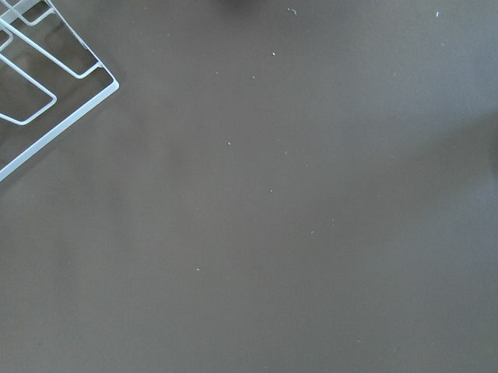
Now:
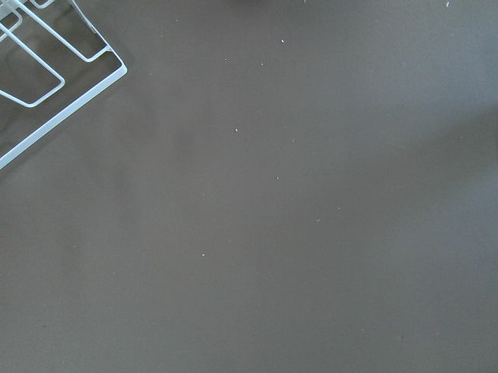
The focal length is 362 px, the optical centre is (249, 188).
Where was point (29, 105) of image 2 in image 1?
[21, 122]
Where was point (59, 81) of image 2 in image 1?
[51, 99]
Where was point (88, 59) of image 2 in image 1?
[79, 75]
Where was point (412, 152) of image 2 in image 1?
[405, 163]
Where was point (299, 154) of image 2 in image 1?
[292, 166]
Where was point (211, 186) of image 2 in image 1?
[204, 200]
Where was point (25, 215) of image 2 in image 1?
[18, 233]
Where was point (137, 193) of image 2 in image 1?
[130, 209]
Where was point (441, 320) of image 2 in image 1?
[436, 330]
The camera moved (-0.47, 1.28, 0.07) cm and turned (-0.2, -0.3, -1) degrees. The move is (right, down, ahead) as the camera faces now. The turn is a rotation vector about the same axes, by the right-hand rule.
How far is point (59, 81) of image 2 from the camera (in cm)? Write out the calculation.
Same point in image 1: (51, 99)
Lens distortion: small
Corrected for the turn = (51, 99) rotated by (0.2, 0.3, 1) degrees = (55, 94)
Disparity in y = 94 - 81 = 13 px
Pixels from centre = 94 - 188 = -94 px
Depth = (focal length · move down - pixels from centre · move ahead) / disparity = (362 · 1.28 - (-94) · 0.07) / 13 = (463.36 - (-6.58)) / 13 = 469.94 / 13 = 36.1 cm
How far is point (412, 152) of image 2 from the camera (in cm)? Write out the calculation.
Same point in image 1: (405, 163)
Lens distortion: small
Corrected for the turn = (405, 163) rotated by (0.2, 0.3, 1) degrees = (408, 164)
Disparity in y = 164 - 152 = 12 px
Pixels from centre = 164 - 188 = -24 px
Depth = (focal length · move down - pixels from centre · move ahead) / disparity = (362 · 1.28 - (-24) · 0.07) / 12 = (463.36 - (-1.68)) / 12 = 465.04 / 12 = 38.8 cm
